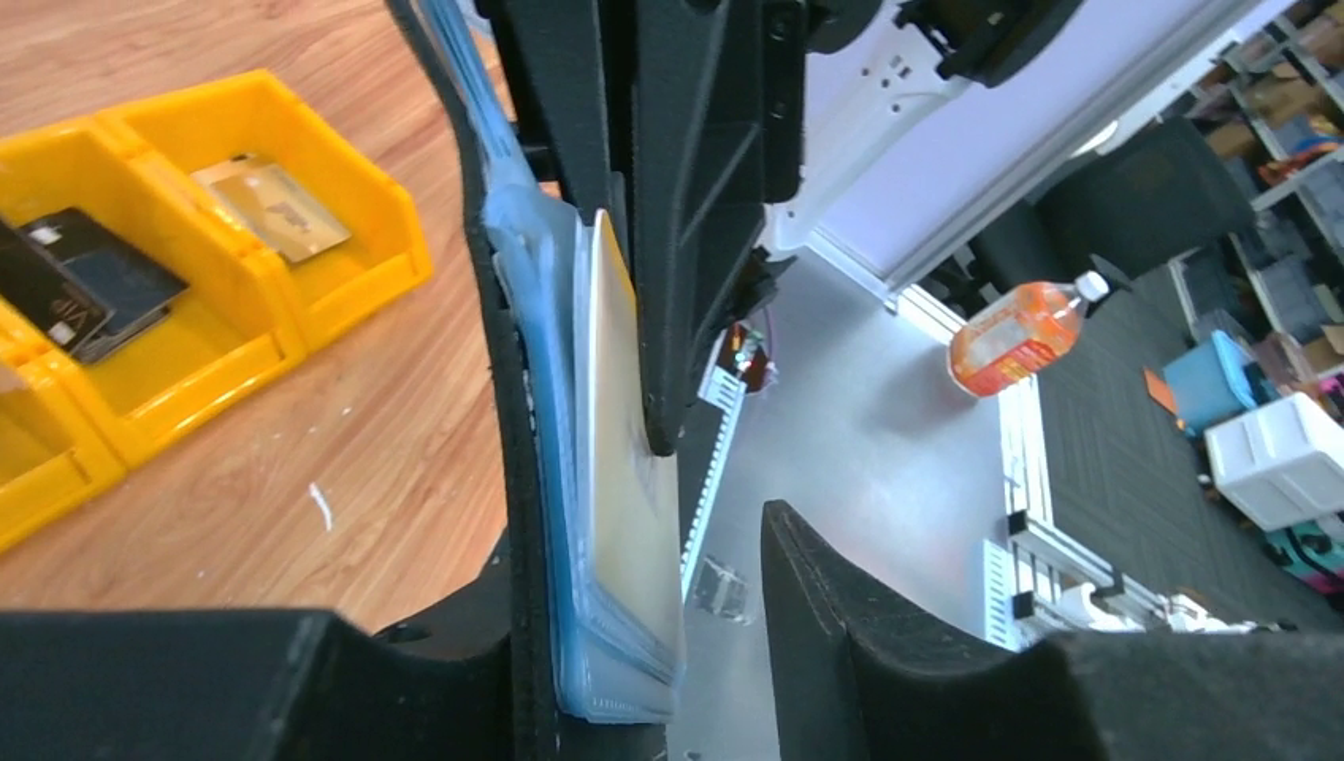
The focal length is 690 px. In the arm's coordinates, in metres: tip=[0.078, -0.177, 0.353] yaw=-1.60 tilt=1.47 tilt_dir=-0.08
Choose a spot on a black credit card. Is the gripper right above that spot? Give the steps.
Black credit card: at (43, 292)
Spot straight below the gripper: (396, 696)
Offset right in the image ≈ -0.244 m
Offset up in the image ≈ 0.184 m
Image right, in the arm's axes = (cos(yaw), sin(yaw)) = (cos(-1.60), sin(-1.60)) = (-0.029, -1.000)
Image up, in the arm's axes = (-sin(yaw), cos(yaw)) = (1.000, -0.029)
Move = offset right · image right + offset up · image up = -0.244 · (-0.029, -1.000) + 0.184 · (1.000, -0.029) = (0.191, 0.239) m
New position = tip + move = (0.078, -0.177) + (0.191, 0.239) = (0.269, 0.062) m
Distance to move = √(0.191² + 0.239²) = 0.306 m
Lined up (within 0.02 m)? 0.306 ≥ 0.02, so no
